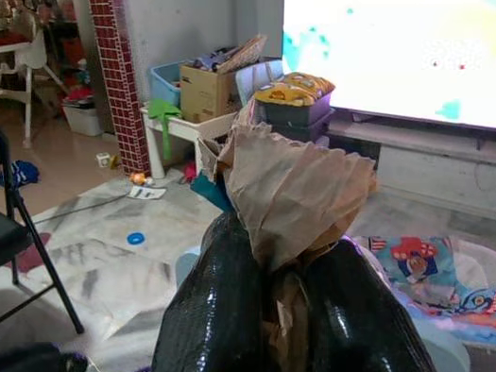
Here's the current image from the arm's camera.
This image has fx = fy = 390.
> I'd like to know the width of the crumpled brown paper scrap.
About 2.5 centimeters, judging by the image.
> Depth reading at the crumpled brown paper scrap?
About 6.8 centimeters from the camera.
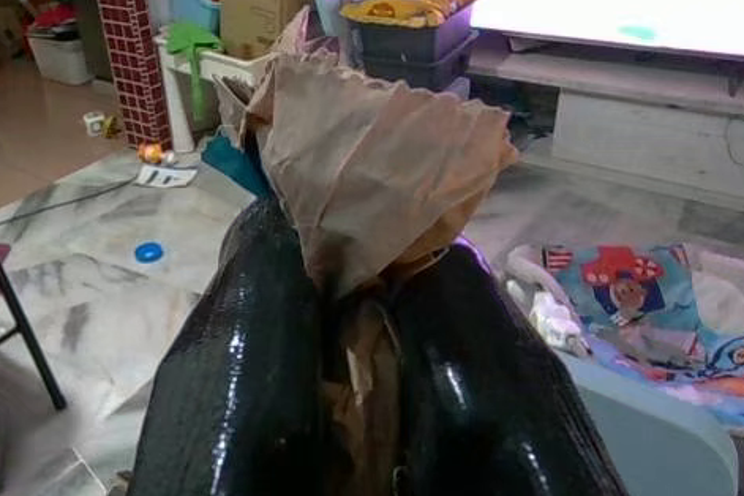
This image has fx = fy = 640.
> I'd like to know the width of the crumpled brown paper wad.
About 2.3 centimeters, judging by the image.
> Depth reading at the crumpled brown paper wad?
About 6.8 centimeters from the camera.
